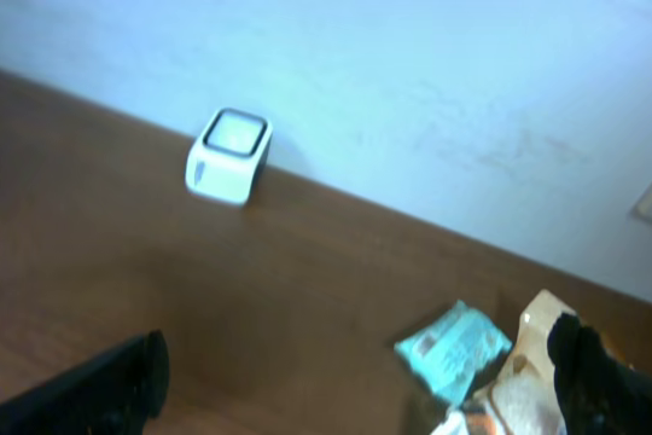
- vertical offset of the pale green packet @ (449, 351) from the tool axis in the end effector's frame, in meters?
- The gripper's vertical error to the pale green packet @ (449, 351), expressed in its own frame, is 0.22 meters down.
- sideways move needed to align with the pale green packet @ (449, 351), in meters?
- For the pale green packet @ (449, 351): 0.10 meters right.
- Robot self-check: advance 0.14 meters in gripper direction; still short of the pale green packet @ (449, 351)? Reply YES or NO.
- YES
